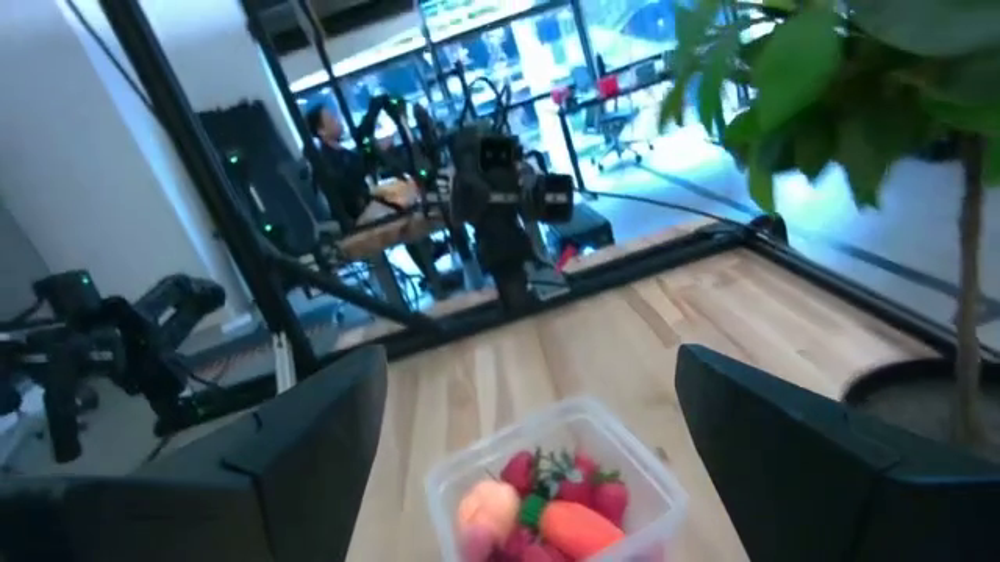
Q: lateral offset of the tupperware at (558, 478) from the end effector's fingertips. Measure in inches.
1.5 in to the right to line up with the tupperware at (558, 478).
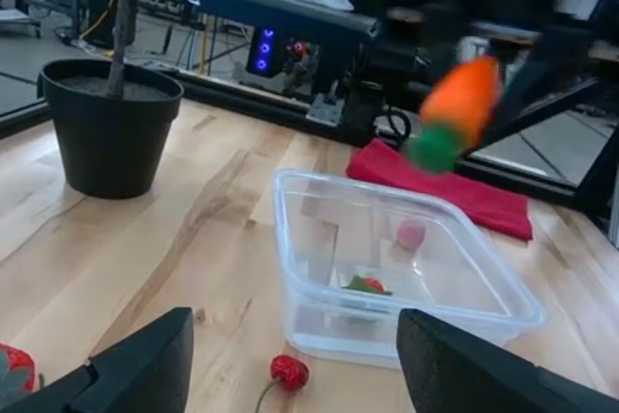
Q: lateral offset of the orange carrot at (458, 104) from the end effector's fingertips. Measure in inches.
4.2 in to the right to line up with the orange carrot at (458, 104).
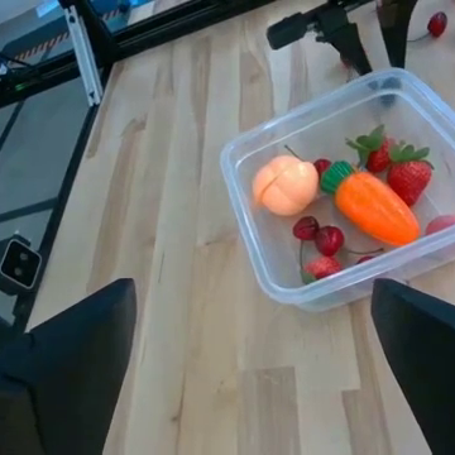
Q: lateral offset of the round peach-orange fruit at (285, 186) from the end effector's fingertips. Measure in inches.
1.4 in to the right to line up with the round peach-orange fruit at (285, 186).
